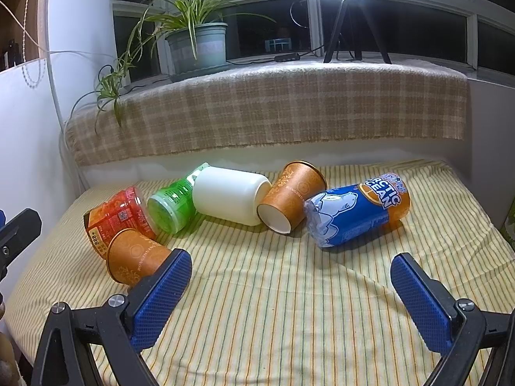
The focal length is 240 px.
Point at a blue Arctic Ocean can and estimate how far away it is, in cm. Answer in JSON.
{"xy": [357, 214], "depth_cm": 26.2}
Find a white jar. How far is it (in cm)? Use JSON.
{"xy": [230, 195], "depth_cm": 30.7}
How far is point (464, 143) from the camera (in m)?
0.413
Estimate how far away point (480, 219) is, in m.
0.281
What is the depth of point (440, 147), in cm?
42.3
